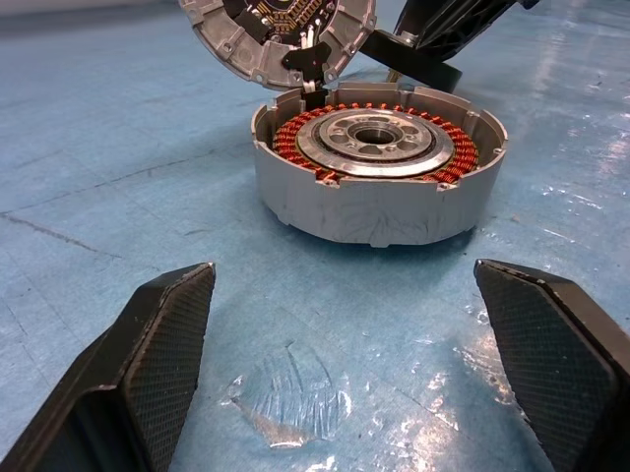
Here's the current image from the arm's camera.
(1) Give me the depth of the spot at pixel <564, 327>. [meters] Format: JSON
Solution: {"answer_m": 0.068}
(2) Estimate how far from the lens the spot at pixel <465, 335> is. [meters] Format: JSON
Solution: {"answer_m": 0.109}
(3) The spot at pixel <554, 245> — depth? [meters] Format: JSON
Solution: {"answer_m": 0.141}
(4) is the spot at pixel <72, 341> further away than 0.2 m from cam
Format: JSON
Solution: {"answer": false}
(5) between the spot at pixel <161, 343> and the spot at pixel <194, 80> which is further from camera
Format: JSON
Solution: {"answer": "spot at pixel <194, 80>"}
